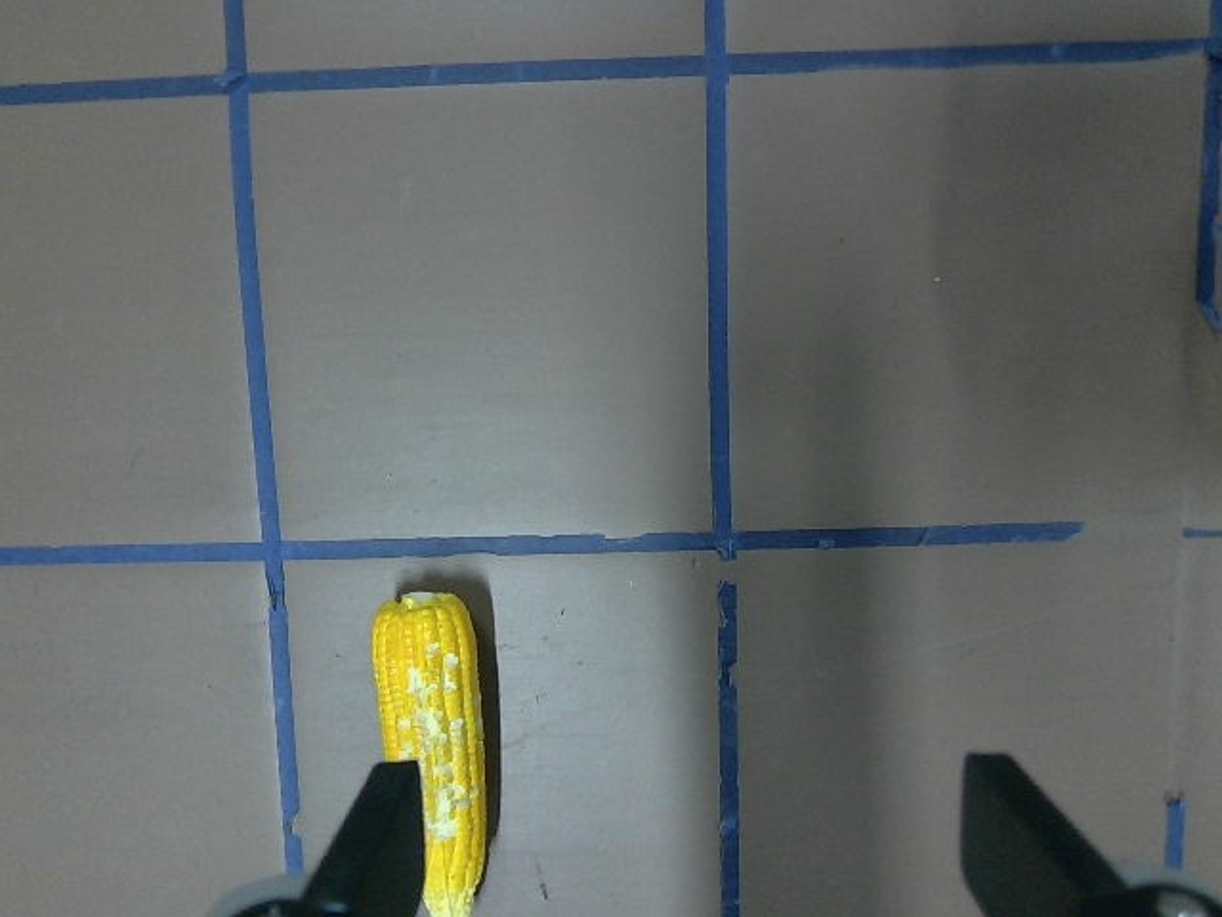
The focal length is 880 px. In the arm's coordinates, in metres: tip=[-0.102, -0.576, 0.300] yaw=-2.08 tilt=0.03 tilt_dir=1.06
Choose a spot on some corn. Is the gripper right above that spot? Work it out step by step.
Corn: pixel (436, 746)
Where the gripper would land: (657, 511)
Error right in the picture ≈ -0.107 m
Error up in the picture ≈ -0.106 m
Picture right, in the arm's axes = (cos(yaw), sin(yaw)) = (cos(-2.08), sin(-2.08)) = (-0.487, -0.873)
Picture up, in the arm's axes = (-sin(yaw), cos(yaw)) = (0.873, -0.487)
Move = error right × picture right + error up × picture up = -0.107 × (-0.487, -0.873) + (-0.106) × (0.873, -0.487) = (-0.040, 0.145) m
Goal = tip + move = (-0.102, -0.576) + (-0.040, 0.145) = (-0.142, -0.431) m
Length of the move = √((-0.040)² + 0.145²) = 0.150 m
Lined up (within 0.02 m)? 0.150 ≥ 0.02, so no
